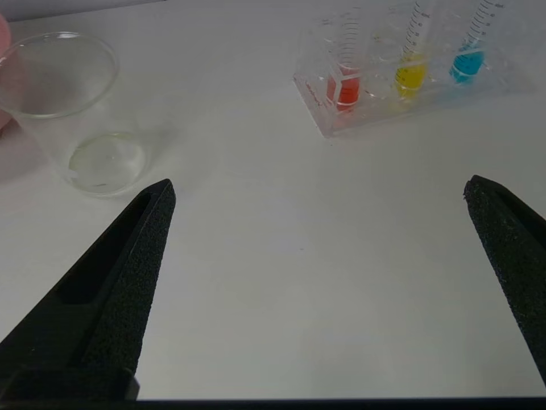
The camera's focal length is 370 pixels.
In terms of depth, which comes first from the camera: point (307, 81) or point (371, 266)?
point (371, 266)
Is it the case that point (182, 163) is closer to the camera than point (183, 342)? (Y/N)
N
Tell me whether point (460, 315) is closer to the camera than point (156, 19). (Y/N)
Y
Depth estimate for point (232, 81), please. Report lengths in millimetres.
399
